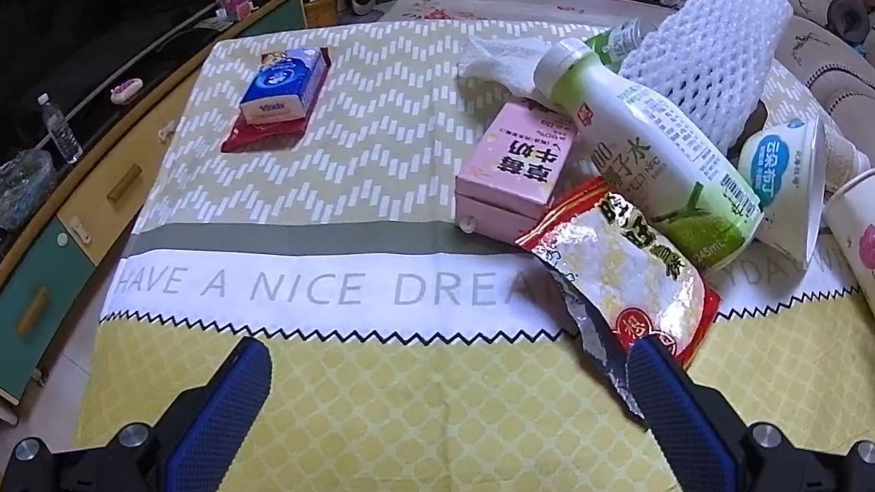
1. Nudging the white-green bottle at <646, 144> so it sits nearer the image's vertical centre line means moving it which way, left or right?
Left
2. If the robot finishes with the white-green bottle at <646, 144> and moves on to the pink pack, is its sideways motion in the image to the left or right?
Left
